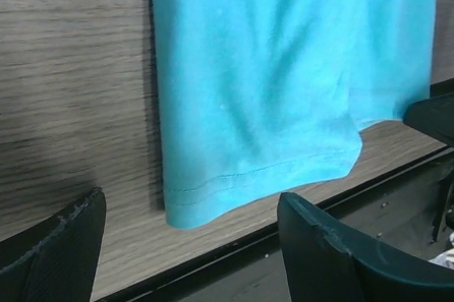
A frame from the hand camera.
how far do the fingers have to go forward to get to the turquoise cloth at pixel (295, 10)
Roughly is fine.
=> 72 millimeters
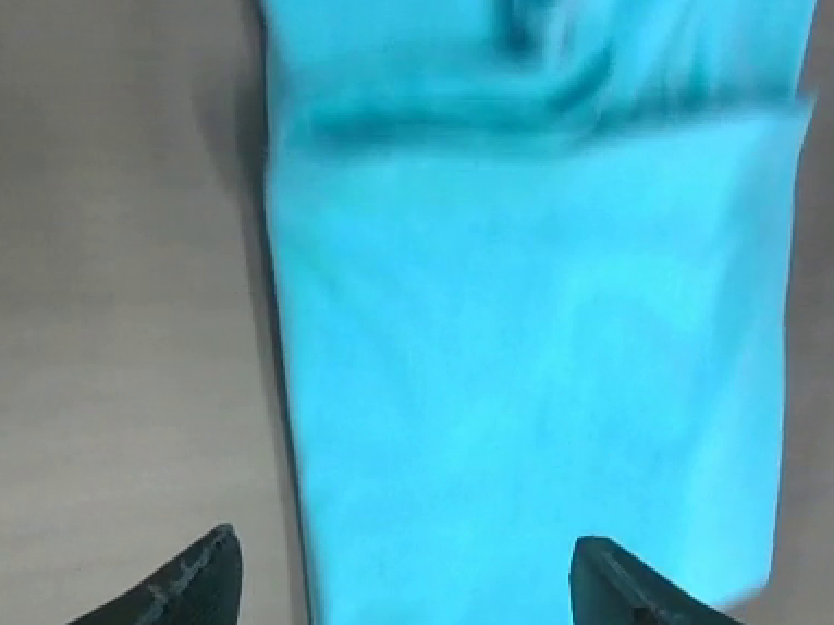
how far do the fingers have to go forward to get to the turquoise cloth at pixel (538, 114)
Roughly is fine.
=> 157 millimeters
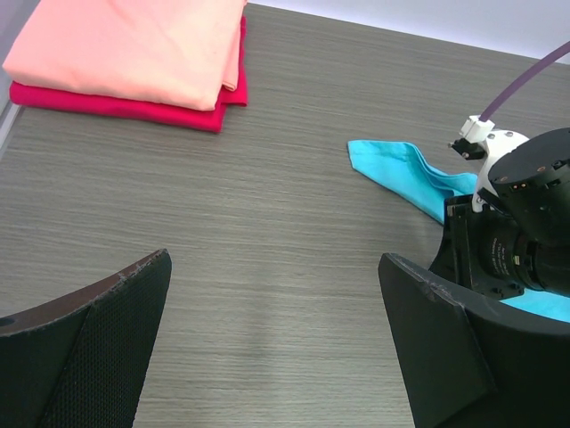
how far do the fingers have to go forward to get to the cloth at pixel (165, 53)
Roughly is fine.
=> 337 millimeters
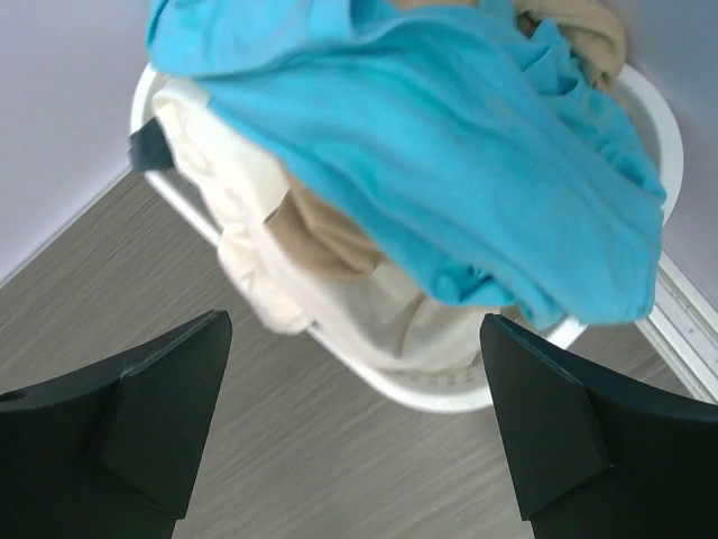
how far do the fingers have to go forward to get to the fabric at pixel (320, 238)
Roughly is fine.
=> 82 millimeters
